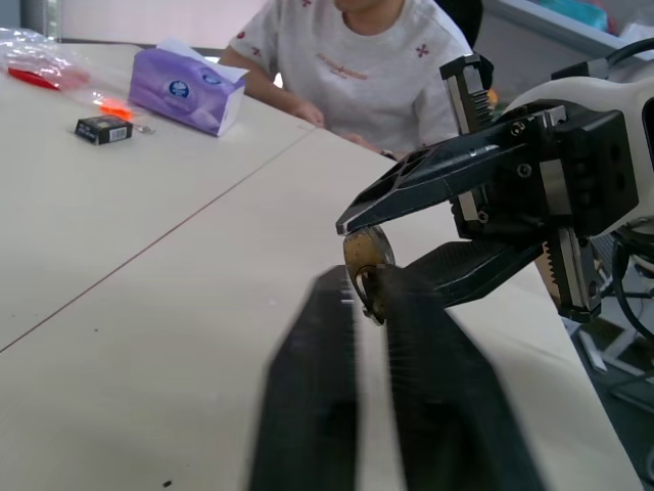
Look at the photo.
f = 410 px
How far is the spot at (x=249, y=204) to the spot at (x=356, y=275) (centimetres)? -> Approx. 30.9 centimetres
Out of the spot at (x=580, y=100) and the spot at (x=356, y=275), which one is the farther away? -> The spot at (x=580, y=100)
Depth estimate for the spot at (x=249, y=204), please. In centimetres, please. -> Approx. 39.4 centimetres
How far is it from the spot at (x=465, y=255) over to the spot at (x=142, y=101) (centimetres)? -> Approx. 46.9 centimetres
